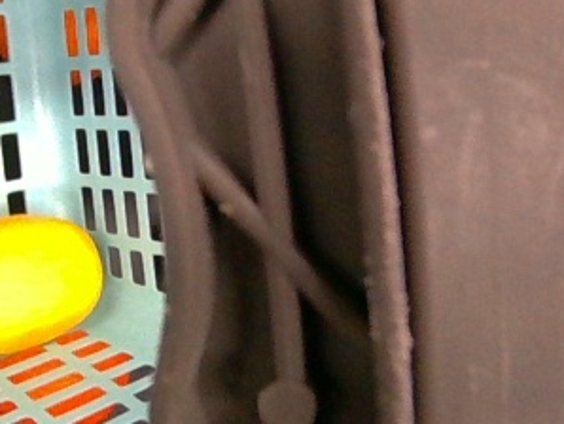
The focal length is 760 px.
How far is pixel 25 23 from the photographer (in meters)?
0.342

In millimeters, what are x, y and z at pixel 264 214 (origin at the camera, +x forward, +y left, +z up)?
(75, 2, 0)

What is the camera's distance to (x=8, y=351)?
0.343 meters

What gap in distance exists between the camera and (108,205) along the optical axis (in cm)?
35.6

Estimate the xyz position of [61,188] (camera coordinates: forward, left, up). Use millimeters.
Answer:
(358, 106, 12)

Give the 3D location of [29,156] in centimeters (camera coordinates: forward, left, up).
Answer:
(34.8, 11.9, 2.6)

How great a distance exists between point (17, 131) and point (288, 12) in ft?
0.981

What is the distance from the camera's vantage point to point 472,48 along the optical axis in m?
0.070

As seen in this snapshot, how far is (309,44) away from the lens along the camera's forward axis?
0.071m

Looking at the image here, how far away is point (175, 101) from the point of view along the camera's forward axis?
7.6cm

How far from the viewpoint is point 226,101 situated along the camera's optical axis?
7.6 cm

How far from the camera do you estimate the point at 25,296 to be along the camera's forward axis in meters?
0.318

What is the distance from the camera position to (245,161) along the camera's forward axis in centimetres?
7.7
